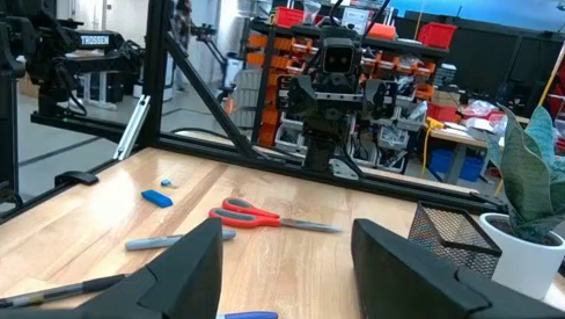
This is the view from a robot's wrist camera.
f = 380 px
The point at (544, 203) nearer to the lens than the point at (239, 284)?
No.
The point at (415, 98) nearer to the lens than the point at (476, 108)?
Yes.
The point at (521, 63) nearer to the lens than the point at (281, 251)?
No.
